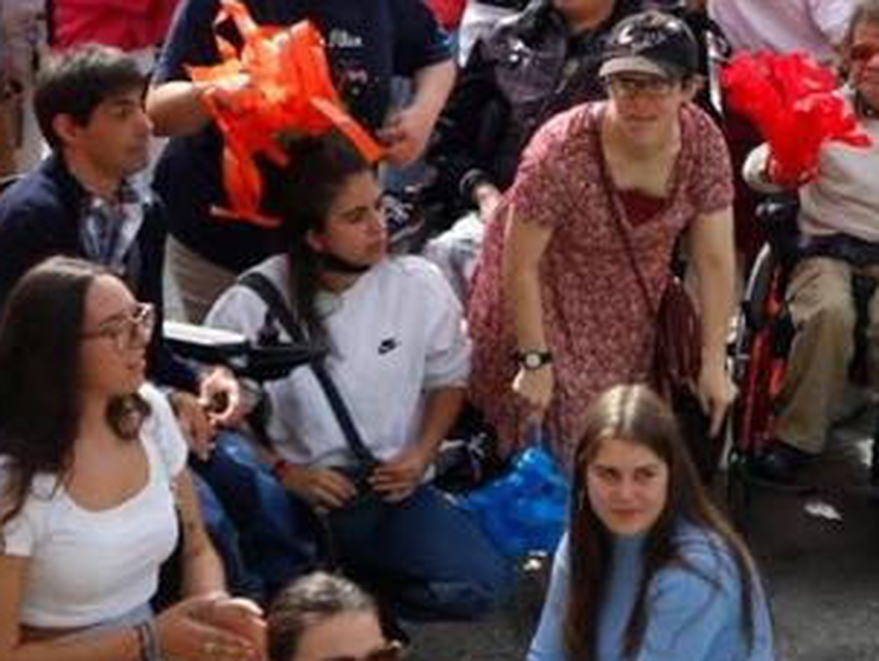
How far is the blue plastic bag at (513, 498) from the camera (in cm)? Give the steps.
Edges: (486, 538), (567, 479)
Physical span ≈ 20.8 cm
Span in pixels = √((567 - 486)² + (538 - 479)²) = 100 px
Focal length ≈ 3000 px
Distance = focal length × physical span / span in pixels = 3000 × 20.8 / 100 = 624.0 cm
